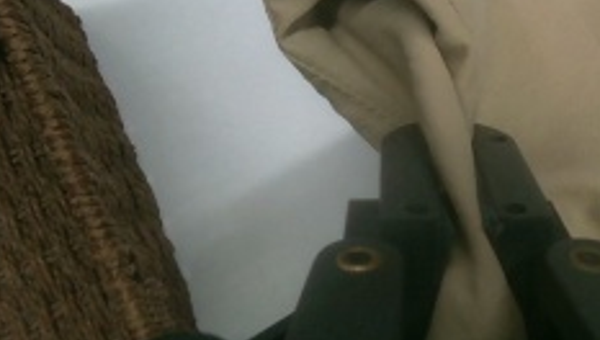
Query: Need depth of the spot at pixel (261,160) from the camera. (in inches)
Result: approximately 12.2 inches
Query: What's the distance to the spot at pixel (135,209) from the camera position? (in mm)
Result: approximately 250 millimetres
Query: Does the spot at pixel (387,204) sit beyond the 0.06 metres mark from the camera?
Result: yep
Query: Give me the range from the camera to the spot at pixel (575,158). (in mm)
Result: approximately 118 millimetres
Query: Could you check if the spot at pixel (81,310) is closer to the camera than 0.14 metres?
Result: nope
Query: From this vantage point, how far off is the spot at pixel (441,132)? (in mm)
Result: approximately 91 millimetres
